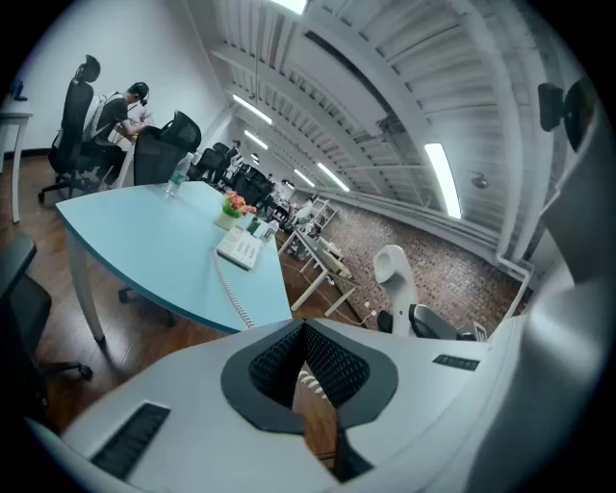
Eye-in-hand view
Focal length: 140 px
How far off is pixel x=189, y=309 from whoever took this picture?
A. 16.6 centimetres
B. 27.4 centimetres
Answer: B. 27.4 centimetres
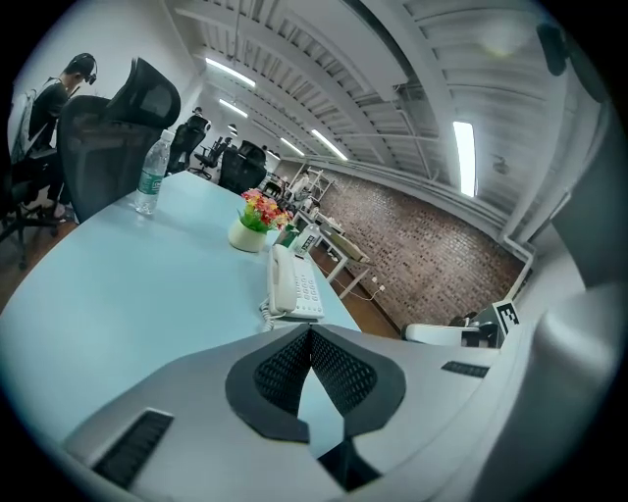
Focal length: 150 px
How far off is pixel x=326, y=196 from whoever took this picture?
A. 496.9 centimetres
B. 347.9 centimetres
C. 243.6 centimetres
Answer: A. 496.9 centimetres
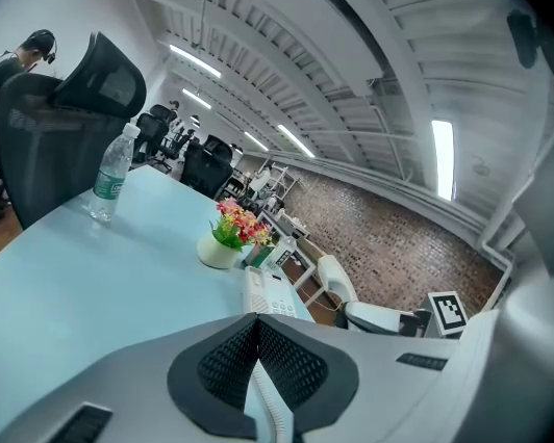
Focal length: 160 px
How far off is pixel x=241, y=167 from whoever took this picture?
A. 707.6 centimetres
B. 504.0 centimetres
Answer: B. 504.0 centimetres
